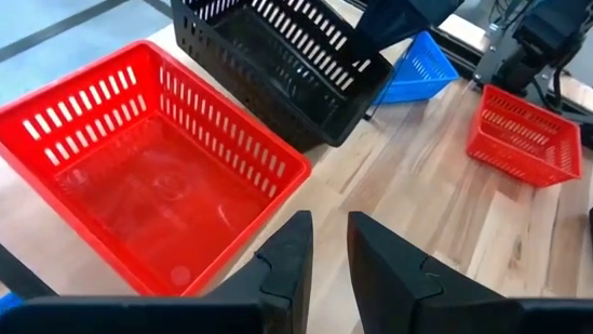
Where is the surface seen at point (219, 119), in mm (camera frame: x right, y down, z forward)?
(-51, -32, 236)

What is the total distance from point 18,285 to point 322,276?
0.904ft

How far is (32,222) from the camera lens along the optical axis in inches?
8.72

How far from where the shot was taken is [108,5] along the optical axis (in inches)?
71.40

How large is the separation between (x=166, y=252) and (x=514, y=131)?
1.845 feet

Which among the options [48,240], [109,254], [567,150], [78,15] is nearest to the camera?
[109,254]

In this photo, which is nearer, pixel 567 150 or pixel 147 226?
pixel 147 226

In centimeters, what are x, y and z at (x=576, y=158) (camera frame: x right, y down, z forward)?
(39.6, -1.2, 48.1)

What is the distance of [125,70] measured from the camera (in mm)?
240

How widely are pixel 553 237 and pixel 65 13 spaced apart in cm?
212.8

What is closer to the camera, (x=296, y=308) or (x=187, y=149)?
(x=296, y=308)

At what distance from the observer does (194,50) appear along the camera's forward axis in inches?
10.06

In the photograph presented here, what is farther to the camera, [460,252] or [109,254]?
[460,252]

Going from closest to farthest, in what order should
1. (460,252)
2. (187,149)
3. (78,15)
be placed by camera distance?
1. (187,149)
2. (460,252)
3. (78,15)

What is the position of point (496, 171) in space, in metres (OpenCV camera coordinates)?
(0.299, 0.006, 0.514)

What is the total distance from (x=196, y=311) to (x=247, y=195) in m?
0.222

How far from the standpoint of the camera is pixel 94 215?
0.742ft

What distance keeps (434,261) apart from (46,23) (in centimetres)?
213.1

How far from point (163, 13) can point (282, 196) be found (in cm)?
198.3

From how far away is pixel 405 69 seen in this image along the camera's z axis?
60.1 cm

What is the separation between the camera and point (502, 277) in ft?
1.384

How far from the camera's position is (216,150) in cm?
25.9

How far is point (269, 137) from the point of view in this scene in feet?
0.708
